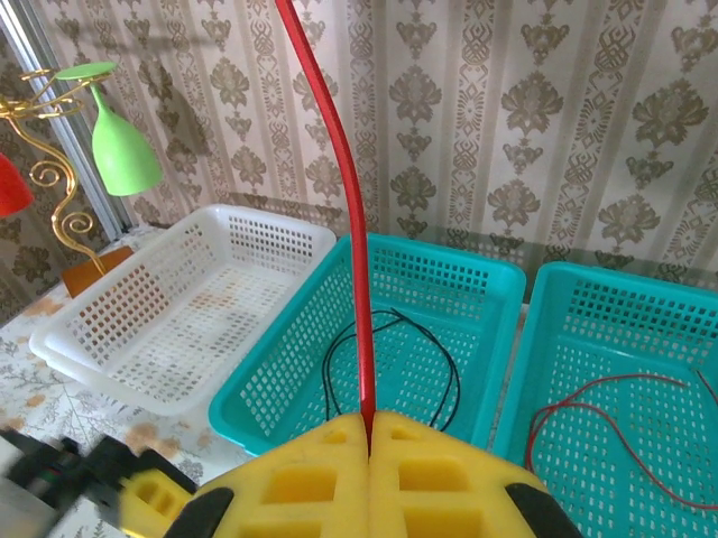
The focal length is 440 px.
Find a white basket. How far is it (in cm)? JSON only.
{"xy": [155, 335], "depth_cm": 65.2}
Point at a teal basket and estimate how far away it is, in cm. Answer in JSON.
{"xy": [599, 322], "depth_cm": 58.4}
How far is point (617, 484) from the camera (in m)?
0.451
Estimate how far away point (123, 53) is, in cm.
68.1
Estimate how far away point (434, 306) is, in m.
0.647
